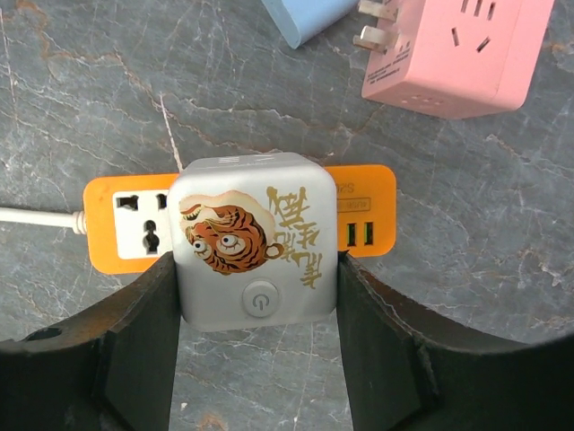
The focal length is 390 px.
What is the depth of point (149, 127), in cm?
21.5
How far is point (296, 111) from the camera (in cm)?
22.3
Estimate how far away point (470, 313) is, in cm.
25.5
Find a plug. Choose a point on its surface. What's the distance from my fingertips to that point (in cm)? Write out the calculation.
Where the fingertips would meet: pixel (261, 260), depth ≈ 15.0 cm
Plug: pixel (453, 48), depth ≈ 16.7 cm
Ahead = object depth - fingertip depth = 16.7 - 15.0 = 1.7 cm
Right of the fingertips ≈ 8.3 cm
Down from the fingertips ≈ -9.0 cm
Distance = √(ahead² + right² + down²) = √(1.7² + 8.3² + (-9.0)²) = 12.4 cm
